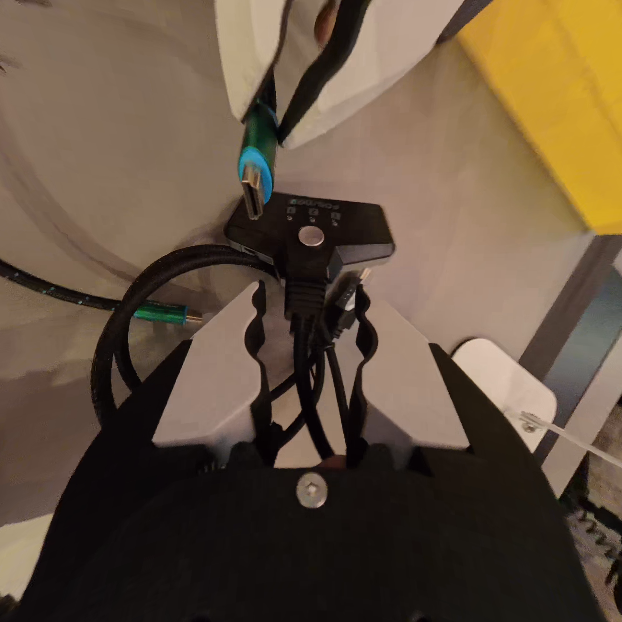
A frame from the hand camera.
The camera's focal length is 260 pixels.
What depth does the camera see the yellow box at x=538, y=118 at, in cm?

19.9 cm

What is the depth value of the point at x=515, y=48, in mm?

166 mm

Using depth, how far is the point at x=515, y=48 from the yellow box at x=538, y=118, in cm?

5.9 cm

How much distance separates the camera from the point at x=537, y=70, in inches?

6.7 in

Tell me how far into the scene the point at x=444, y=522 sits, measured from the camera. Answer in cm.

4.6 cm

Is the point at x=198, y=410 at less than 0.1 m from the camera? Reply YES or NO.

YES

